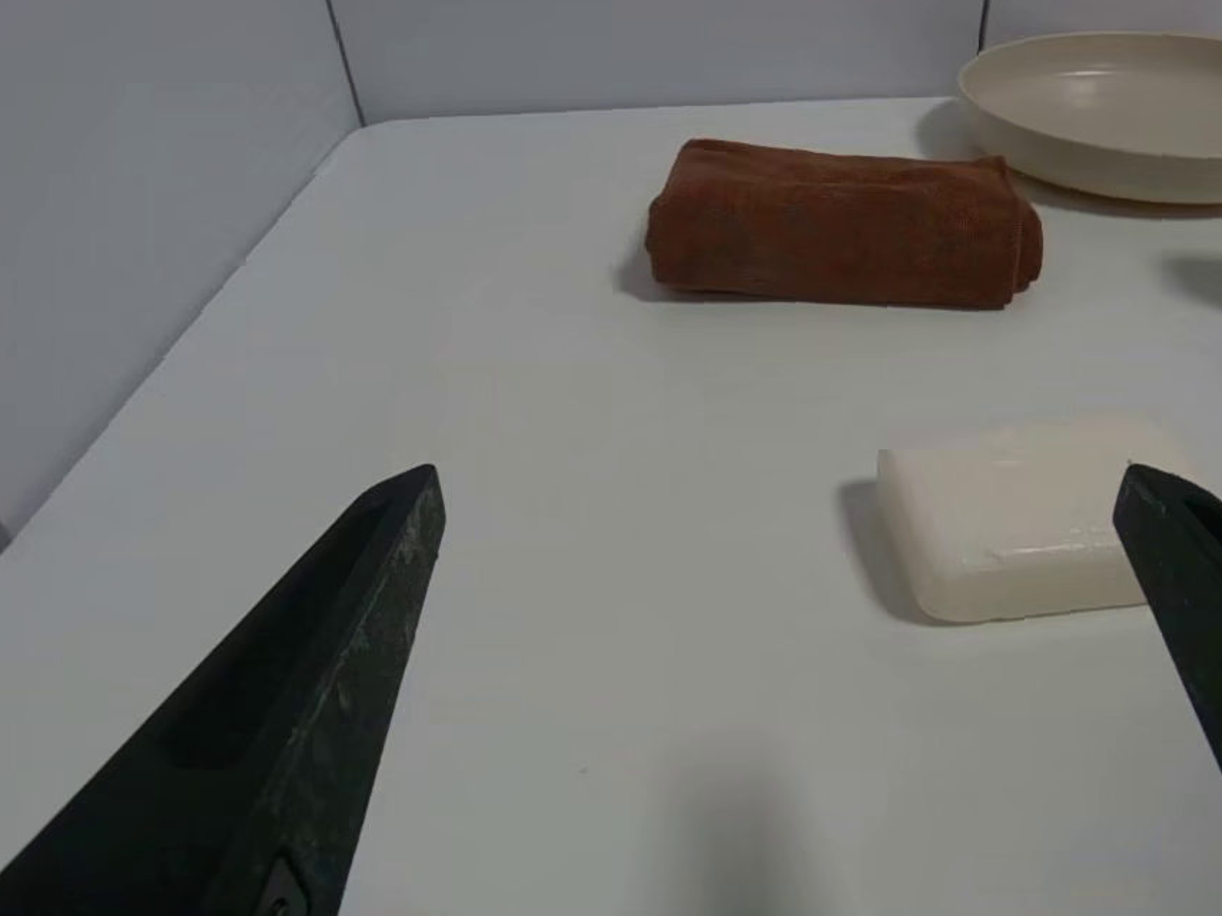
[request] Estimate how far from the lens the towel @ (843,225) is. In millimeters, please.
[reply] 375
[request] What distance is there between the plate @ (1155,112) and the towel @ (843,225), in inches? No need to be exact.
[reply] 11
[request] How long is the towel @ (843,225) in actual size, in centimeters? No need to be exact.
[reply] 16
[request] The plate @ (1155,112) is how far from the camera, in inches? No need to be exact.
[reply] 21
